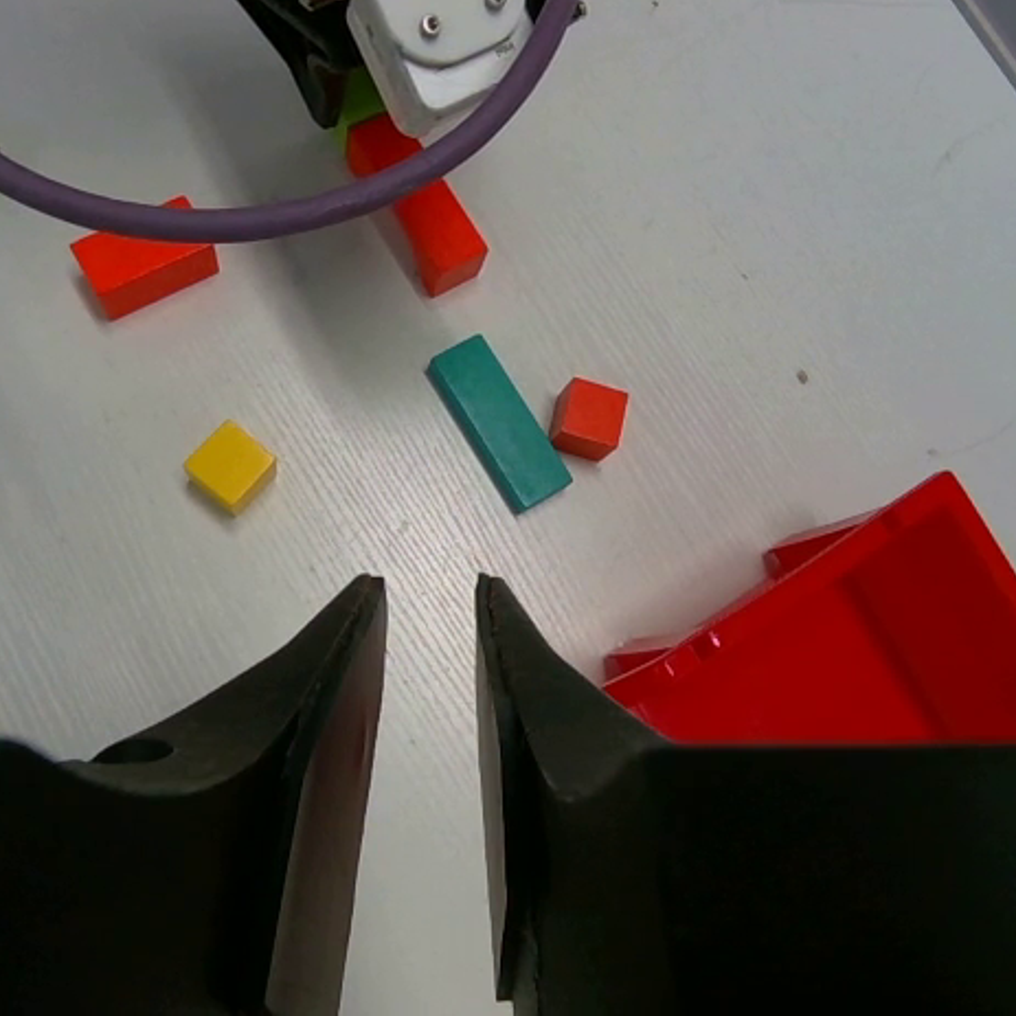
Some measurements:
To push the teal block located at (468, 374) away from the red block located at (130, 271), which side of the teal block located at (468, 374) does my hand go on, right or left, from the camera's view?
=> Left.
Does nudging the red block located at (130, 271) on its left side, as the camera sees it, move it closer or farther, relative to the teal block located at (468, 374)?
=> Closer.
